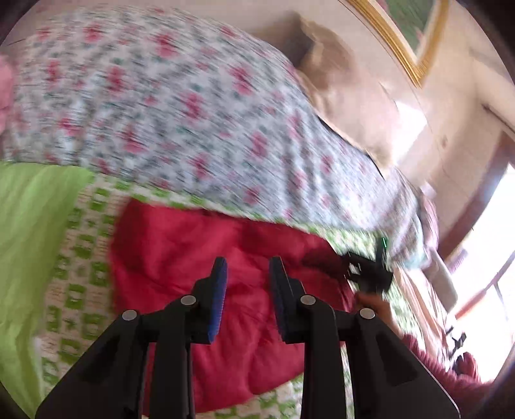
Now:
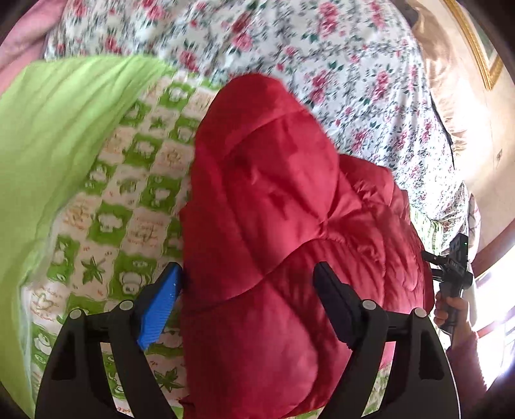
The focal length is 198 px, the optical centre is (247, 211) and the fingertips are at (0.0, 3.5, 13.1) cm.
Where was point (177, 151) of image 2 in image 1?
[105, 243]
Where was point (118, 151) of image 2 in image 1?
[71, 248]
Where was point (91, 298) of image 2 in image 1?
[73, 339]
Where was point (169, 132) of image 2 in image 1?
[98, 230]
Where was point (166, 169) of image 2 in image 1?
[100, 257]
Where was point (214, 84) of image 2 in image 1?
[124, 183]
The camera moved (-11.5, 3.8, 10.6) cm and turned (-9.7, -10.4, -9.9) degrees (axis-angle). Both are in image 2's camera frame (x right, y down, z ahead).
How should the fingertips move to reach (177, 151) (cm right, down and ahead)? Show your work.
Match in image 1: (105, 243)
Lens distortion: too large to triangulate
Estimated depth: about 22.0 cm
Right of the camera: about -8.5 cm
Down from the camera: about -7.2 cm
Offset = (right, down, depth) - fingertips = (-8.5, -7.2, 22.0) - (0.0, 3.5, 13.1) = (-8.5, -10.7, 8.9) cm
If I closed now, would that point be between the fingertips? no
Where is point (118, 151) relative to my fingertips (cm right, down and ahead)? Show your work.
Match in image 1: (71, 248)
Lens distortion: too large to triangulate
Estimated depth: about 18.4 cm
Right of the camera: about -14.7 cm
Down from the camera: about -6.7 cm
Offset = (right, down, depth) - fingertips = (-14.7, -6.7, 18.4) - (0.0, 3.5, 13.1) = (-14.7, -10.2, 5.3) cm
If I closed now, would that point be between the fingertips? no
